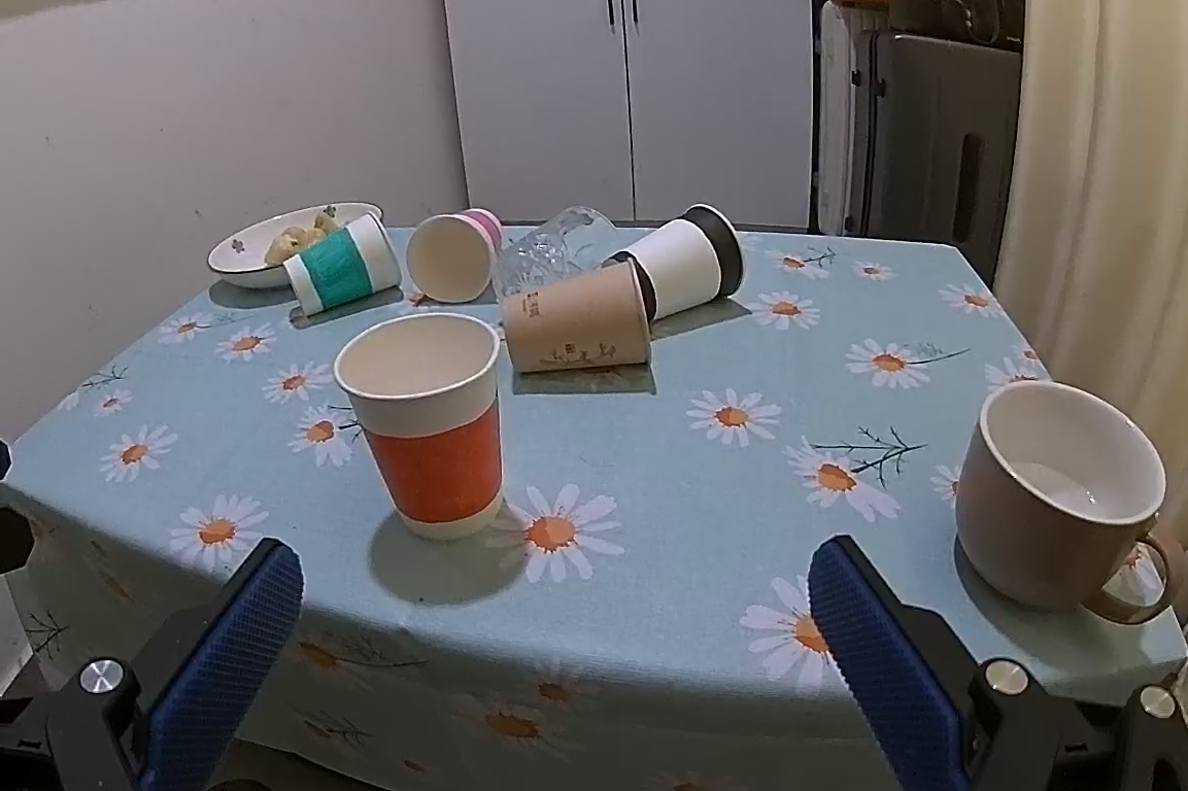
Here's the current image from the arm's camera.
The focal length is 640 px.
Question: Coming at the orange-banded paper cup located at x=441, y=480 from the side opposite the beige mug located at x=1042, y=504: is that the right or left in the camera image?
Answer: left

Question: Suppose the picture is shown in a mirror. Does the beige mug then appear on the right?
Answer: no

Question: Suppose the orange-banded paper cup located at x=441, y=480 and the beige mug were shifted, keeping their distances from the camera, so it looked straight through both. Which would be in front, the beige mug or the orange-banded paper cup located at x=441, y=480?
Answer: the beige mug

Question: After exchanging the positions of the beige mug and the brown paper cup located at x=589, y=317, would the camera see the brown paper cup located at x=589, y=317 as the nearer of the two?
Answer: yes

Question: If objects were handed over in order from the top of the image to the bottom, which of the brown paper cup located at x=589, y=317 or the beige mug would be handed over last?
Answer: the beige mug

